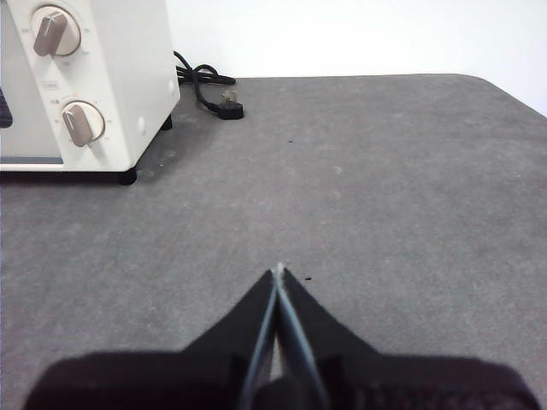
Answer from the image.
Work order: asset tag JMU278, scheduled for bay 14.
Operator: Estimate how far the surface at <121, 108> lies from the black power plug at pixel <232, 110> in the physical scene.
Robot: 8.8 inches
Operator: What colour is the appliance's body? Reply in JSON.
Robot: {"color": "white"}
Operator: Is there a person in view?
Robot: No, there is no person in view.
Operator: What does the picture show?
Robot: A dark grey surface with part of a white appliance with knobs at the upper left, a black cord and plug behind it, and the tips of a gripper at the bottom.
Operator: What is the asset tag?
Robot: It's JMU278.
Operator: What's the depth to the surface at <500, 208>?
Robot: 14.3 inches
